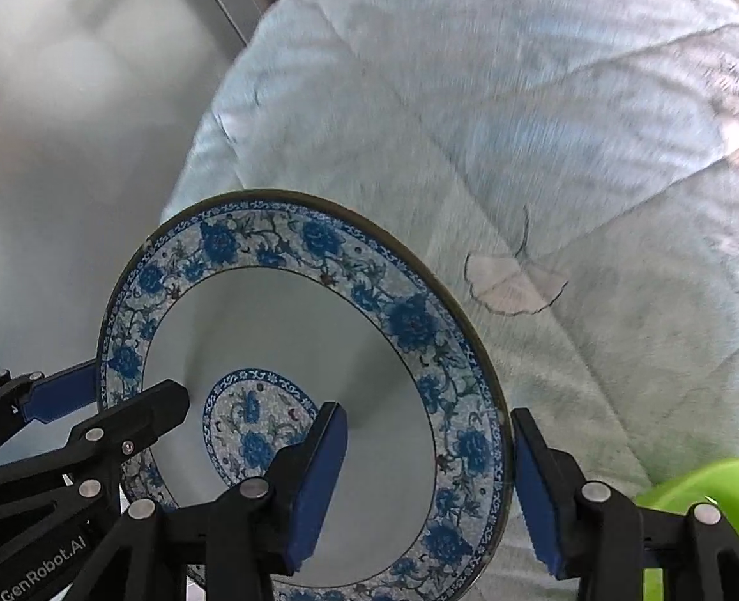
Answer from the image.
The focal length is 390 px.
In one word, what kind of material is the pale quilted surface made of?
Fabric

Camera distance of pixel (616,249)? (in inches) Leave out the unit.
6.3

Is pixel (279,17) more in the foreground than pixel (163,117)? Return a boolean.
True

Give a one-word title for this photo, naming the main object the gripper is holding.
Plate

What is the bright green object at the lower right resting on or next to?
The bright green object is next to the gripper's right-hand jaw, over the quilted cloth.

Does pixel (707,64) or pixel (314,568) sit farther from the camera?
pixel (707,64)

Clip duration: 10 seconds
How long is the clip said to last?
The clip is said to last 10 seconds.

Is pixel (534,439) nearer the camera than the point at (612,122), or is it the reverse?
pixel (534,439)

